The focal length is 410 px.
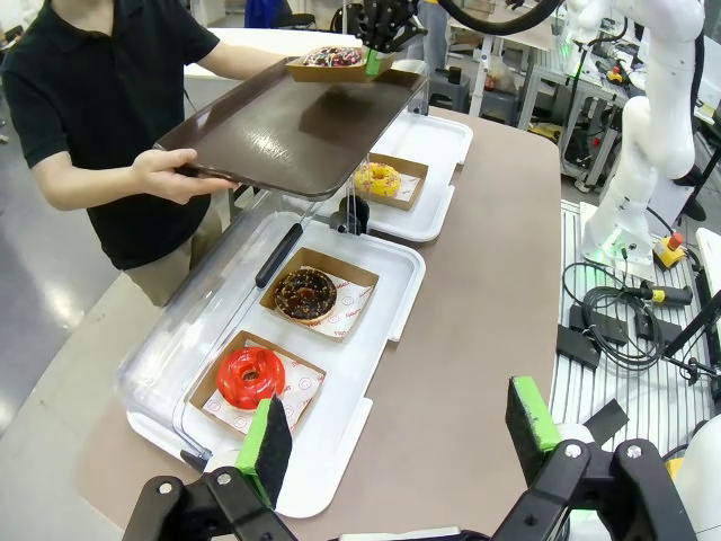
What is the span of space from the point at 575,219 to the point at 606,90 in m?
1.522

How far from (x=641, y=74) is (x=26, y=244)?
3.874 metres

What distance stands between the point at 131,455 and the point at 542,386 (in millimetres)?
600

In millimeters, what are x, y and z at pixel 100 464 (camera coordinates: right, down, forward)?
(-358, 261, 443)

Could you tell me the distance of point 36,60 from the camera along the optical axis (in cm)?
39.2

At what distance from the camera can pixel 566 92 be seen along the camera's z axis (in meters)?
2.589

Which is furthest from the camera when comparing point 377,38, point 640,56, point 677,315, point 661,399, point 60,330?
point 640,56

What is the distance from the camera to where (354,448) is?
471 mm

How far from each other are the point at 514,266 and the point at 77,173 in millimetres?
744

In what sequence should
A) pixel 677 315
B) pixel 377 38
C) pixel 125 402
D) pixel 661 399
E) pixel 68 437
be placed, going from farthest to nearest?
pixel 68 437, pixel 677 315, pixel 661 399, pixel 377 38, pixel 125 402

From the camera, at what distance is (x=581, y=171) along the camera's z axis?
97.45 inches

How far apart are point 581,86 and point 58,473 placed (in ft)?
10.475

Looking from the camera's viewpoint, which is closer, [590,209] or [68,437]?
[590,209]

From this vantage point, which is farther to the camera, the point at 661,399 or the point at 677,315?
the point at 677,315

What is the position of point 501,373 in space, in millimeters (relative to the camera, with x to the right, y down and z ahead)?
(212, 145, 571)

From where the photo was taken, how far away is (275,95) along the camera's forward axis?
632 mm

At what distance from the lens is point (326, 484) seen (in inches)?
17.33

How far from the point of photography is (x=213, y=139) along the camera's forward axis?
1.811 ft

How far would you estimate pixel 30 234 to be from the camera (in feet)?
6.297

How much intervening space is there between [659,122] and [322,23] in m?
4.166

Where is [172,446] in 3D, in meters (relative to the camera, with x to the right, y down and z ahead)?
(-0.240, 0.220, 0.458)

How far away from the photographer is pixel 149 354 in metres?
0.384
